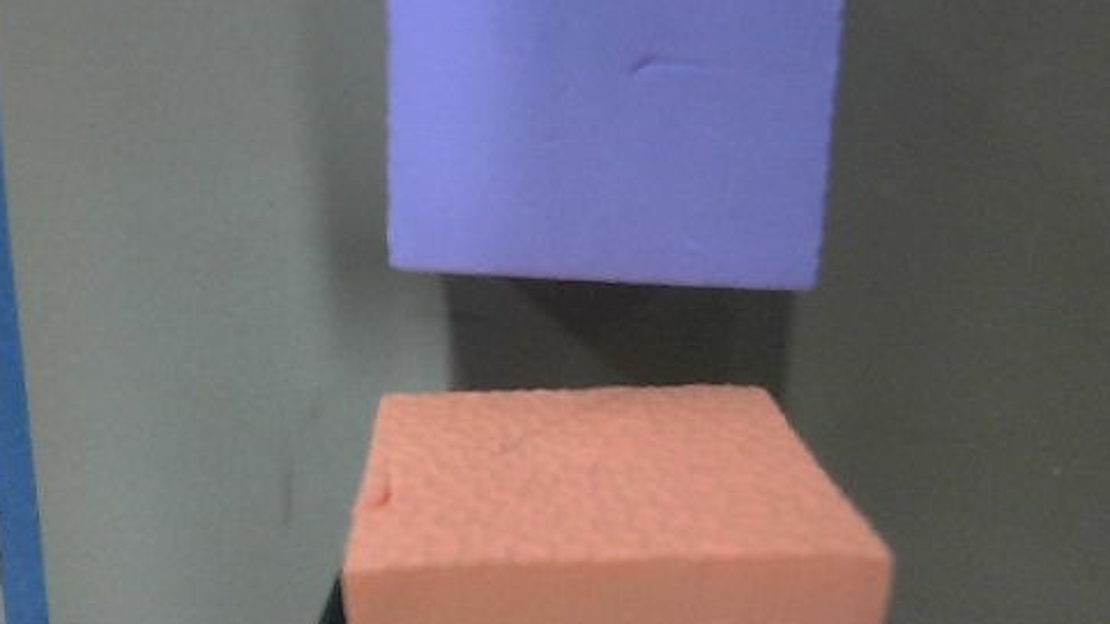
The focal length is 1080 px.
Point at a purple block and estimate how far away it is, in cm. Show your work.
Location: (620, 51)
Opposite edges: (388, 50), (839, 65)
Span in pixels = sqrt((839 - 388)**2 + (65 - 50)**2) = 451 px
Physical span ~ 6.1 cm
Distance = focal length * physical span / span in pixels = 1080 * 6.1 / 451 = 14.6 cm
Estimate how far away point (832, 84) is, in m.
0.144
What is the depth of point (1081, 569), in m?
0.221
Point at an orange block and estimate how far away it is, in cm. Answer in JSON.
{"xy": [606, 602], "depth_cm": 11.4}
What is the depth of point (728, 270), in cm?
15.0
